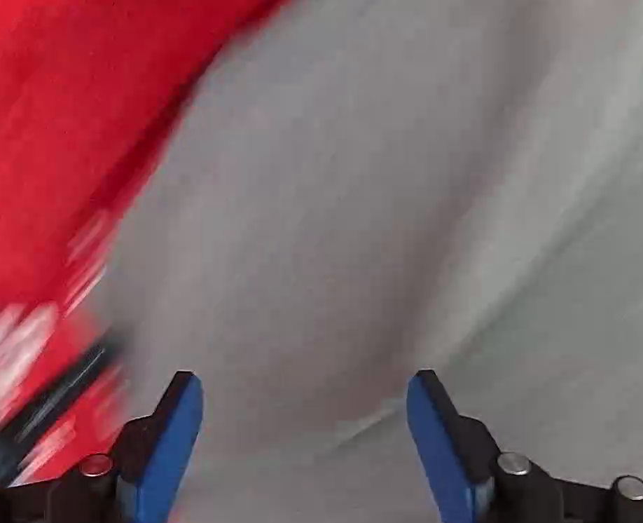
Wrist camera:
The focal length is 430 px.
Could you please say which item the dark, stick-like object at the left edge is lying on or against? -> The red cloth with white markings.
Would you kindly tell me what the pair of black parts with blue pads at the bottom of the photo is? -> They are the fingers of the gripper.
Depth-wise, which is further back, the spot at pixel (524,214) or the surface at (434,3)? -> surface at (434,3)
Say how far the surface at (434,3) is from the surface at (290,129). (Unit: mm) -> 91
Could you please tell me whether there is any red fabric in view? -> Yes, there is some red fabric in view.
